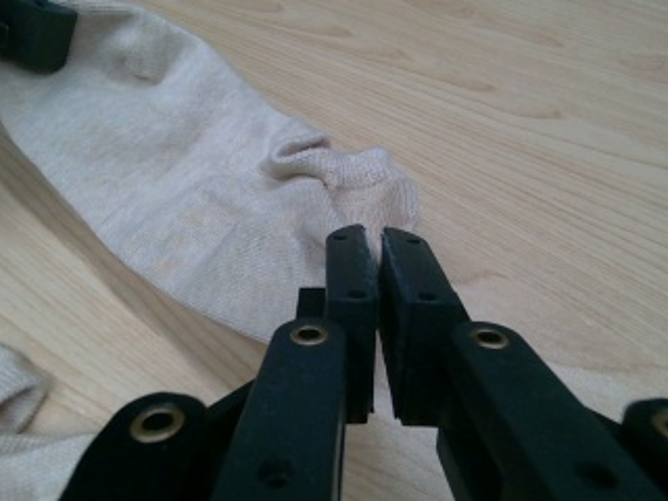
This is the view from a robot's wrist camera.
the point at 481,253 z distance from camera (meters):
0.157
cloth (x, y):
176,199
